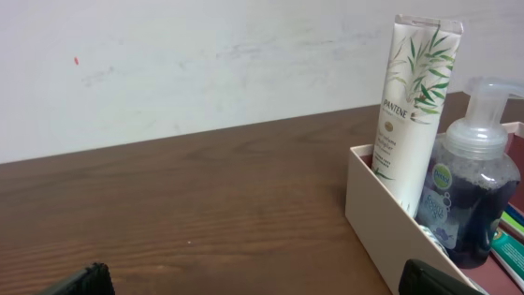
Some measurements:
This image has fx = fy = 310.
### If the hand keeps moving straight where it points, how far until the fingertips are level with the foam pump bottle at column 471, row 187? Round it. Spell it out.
fourteen centimetres

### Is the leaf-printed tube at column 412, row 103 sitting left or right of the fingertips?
right

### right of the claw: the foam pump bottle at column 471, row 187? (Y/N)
Y

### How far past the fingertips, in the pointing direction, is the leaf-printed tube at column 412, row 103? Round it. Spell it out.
seventeen centimetres

